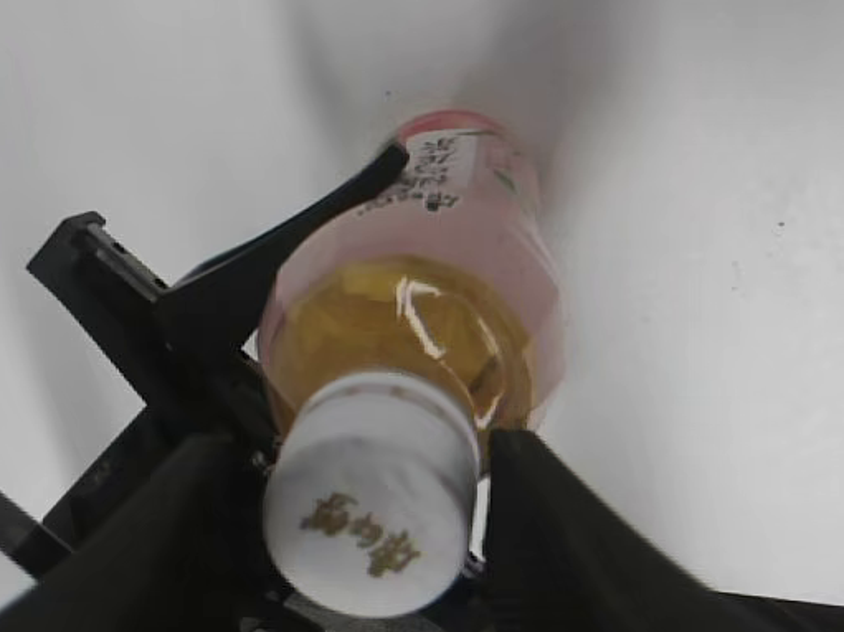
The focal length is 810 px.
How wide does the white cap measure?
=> Probably around 2.7 cm.
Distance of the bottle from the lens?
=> The camera is 13.4 cm from the bottle.
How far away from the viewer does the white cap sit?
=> I'd estimate 10.4 cm.
